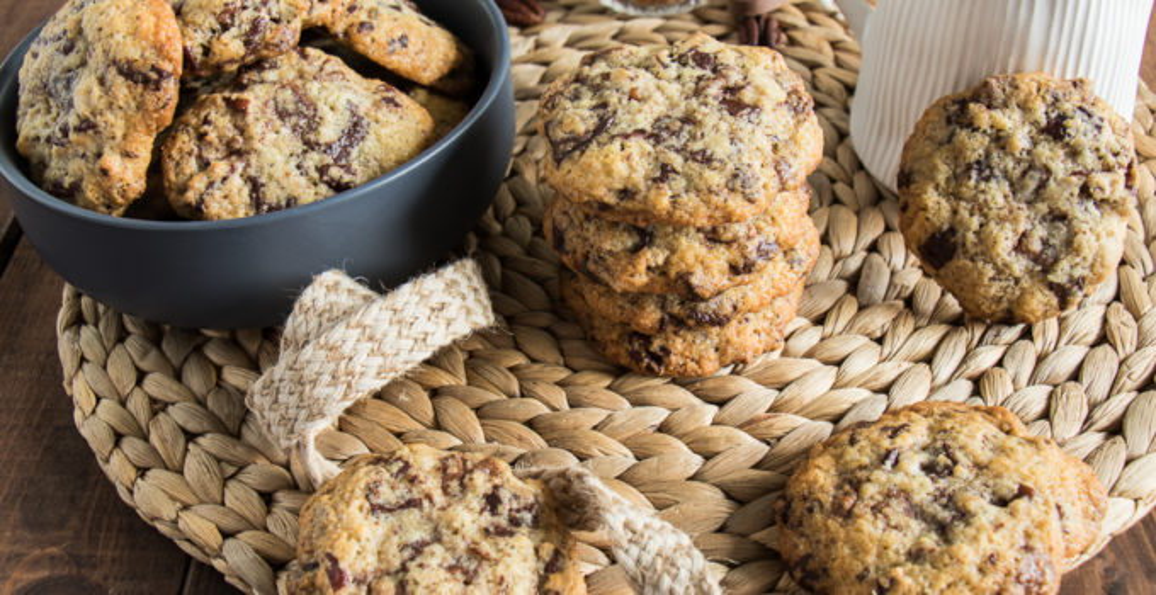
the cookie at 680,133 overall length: 7.3 cm
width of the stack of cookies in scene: 6.9 cm
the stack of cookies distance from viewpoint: 41.4 cm
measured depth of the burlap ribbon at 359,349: 42.6 cm
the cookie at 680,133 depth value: 42.5 cm
